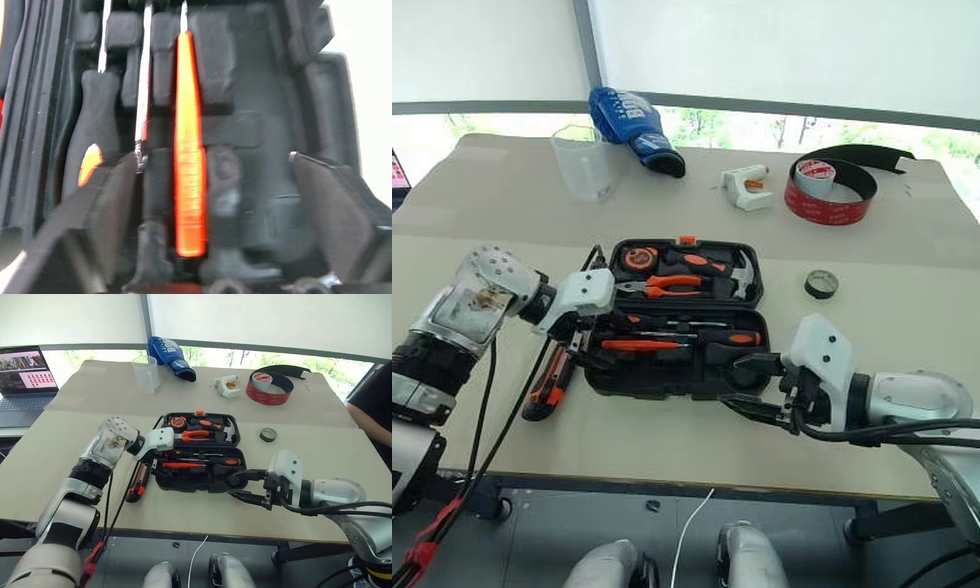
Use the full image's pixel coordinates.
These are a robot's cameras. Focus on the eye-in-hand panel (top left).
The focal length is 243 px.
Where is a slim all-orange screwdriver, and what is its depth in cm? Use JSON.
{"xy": [189, 159], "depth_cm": 10.4}
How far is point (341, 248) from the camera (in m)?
0.072
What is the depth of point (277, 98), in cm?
13.2
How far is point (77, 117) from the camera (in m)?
0.113
